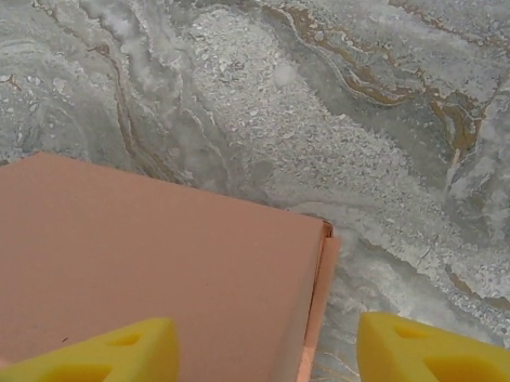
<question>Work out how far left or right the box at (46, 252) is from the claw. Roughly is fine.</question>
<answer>0.07 m left</answer>
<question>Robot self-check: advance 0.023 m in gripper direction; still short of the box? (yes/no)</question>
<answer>yes</answer>
